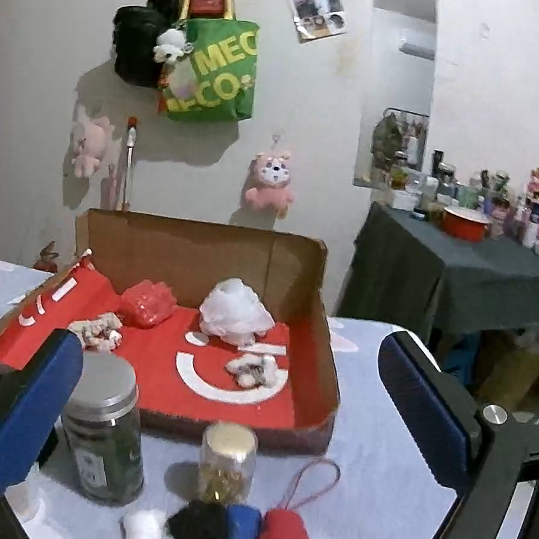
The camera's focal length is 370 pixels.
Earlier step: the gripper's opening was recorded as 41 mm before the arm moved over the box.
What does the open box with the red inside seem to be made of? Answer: It seems to be made of cardboard.
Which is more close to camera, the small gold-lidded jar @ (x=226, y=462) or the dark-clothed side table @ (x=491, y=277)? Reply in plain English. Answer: In this photo, of the small gold-lidded jar @ (x=226, y=462) and the dark-clothed side table @ (x=491, y=277), the one closer to the camera is the small gold-lidded jar.
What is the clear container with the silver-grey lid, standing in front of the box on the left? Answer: It is a jar with a screw-on style lid.
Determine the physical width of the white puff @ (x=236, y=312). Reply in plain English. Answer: The white puff @ (x=236, y=312) measures 0.086m across.
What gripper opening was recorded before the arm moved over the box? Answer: The recorded gripper opening was 41 mm.
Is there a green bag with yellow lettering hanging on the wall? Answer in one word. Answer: Yes
